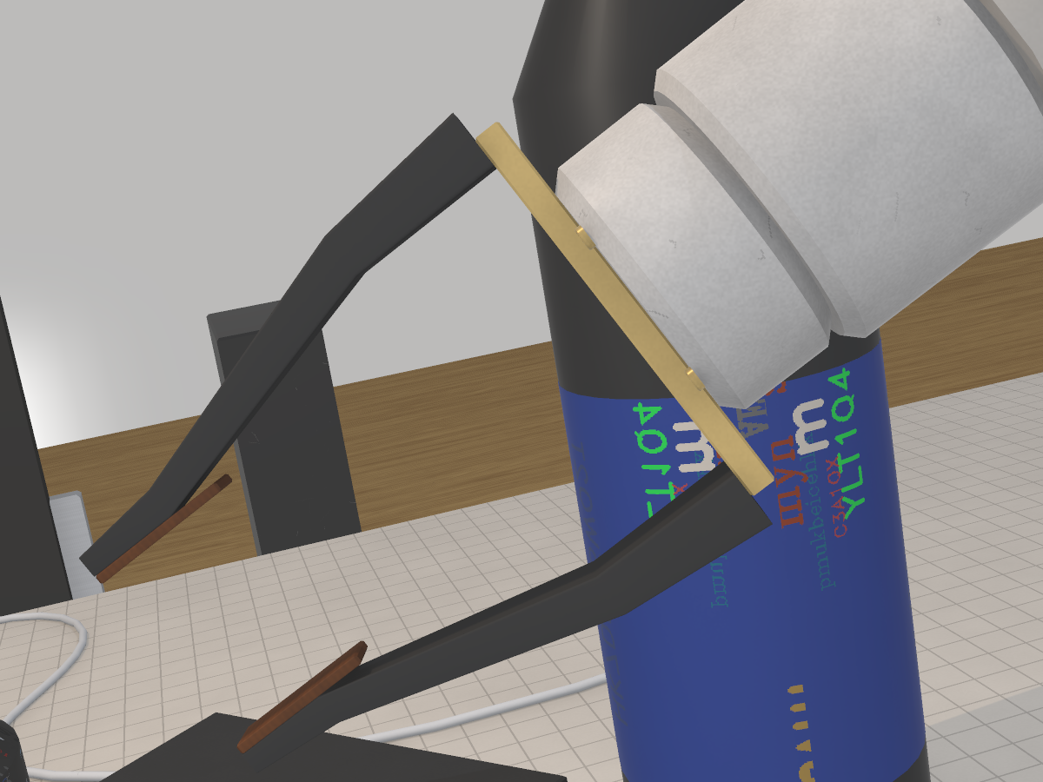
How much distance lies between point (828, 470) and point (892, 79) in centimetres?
13.1

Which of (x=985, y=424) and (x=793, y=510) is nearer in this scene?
(x=793, y=510)

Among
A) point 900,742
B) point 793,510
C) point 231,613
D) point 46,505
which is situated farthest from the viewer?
point 46,505

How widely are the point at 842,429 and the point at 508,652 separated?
116mm

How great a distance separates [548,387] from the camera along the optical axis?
13.905ft

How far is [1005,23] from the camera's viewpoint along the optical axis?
252mm

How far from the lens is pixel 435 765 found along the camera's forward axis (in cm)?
46.5

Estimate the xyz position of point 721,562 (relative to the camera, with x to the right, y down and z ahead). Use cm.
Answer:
(5.0, 4.3, 36.2)

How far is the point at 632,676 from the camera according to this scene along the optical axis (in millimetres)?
389

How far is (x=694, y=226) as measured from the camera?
0.261 metres

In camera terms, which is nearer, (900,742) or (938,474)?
(900,742)

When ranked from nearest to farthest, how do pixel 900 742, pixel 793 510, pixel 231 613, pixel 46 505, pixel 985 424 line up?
pixel 793 510 → pixel 900 742 → pixel 231 613 → pixel 985 424 → pixel 46 505

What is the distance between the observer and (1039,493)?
70.5 centimetres

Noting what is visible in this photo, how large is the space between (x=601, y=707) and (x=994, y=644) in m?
0.152

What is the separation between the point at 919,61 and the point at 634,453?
140 mm

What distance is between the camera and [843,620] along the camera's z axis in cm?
36.8

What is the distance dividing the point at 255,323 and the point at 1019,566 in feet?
5.284

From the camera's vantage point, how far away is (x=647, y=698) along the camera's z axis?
1.264ft

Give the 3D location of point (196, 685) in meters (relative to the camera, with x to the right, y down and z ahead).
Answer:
(-0.145, 0.131, 0.641)

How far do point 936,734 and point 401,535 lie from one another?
15.25 inches

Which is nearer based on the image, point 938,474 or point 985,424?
point 938,474

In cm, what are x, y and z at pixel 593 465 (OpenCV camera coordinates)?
(1.9, 2.0, 37.8)

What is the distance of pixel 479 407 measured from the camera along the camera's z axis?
13.536 ft
